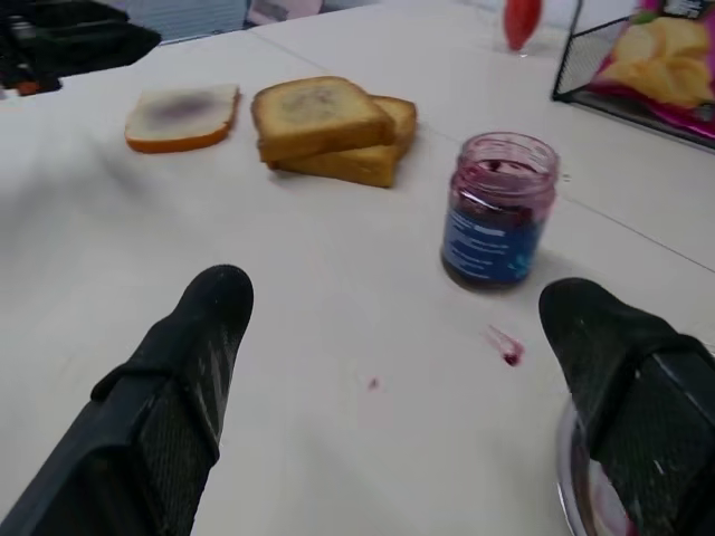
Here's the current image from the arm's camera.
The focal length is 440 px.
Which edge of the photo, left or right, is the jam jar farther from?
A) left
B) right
A

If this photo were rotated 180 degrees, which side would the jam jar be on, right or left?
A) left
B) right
A

